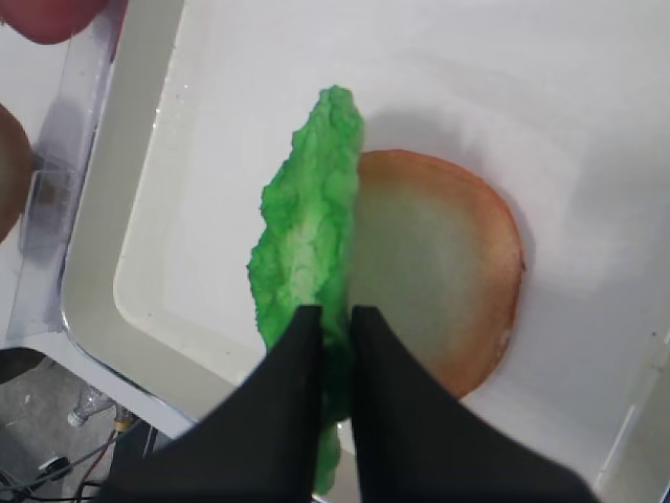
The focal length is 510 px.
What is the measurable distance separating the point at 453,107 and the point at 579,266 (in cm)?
7.3

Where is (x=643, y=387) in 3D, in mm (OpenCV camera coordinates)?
(104, 52, 176)

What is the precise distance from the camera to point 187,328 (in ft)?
0.817

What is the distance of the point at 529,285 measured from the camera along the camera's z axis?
0.186 meters

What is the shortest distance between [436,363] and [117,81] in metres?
0.179

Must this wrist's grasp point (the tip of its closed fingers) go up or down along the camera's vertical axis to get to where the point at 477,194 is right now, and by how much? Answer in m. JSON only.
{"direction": "up", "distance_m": 0.040}

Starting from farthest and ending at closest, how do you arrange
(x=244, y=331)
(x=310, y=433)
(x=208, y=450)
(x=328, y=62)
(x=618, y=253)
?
1. (x=244, y=331)
2. (x=328, y=62)
3. (x=618, y=253)
4. (x=310, y=433)
5. (x=208, y=450)

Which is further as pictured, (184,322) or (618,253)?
(184,322)

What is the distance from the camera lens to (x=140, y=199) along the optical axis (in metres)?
0.254

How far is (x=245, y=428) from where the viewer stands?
0.070m

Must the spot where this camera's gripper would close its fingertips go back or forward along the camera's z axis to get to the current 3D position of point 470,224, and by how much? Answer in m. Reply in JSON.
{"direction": "forward", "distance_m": 0.055}

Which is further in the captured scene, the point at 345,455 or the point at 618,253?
the point at 345,455

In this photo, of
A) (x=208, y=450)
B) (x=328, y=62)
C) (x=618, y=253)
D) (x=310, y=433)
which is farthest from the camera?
(x=328, y=62)

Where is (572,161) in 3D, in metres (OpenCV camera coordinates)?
(0.081, -0.025, 0.178)

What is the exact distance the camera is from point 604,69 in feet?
0.564

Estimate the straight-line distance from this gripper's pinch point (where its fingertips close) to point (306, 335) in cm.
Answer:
2.3

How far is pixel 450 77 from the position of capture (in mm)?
192

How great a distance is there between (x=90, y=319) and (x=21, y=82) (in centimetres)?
13.8

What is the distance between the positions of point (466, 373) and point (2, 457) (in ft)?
6.309

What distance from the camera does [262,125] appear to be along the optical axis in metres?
0.225

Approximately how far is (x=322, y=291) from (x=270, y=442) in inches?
1.83

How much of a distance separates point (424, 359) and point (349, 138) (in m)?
0.101

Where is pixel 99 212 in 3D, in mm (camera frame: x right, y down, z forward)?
(-113, -11, 244)

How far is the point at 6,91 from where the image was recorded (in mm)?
287

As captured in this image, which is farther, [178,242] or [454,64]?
[178,242]

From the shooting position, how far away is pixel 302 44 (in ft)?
0.704

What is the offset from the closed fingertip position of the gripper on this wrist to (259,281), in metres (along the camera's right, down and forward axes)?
(-0.020, -0.013, 0.012)
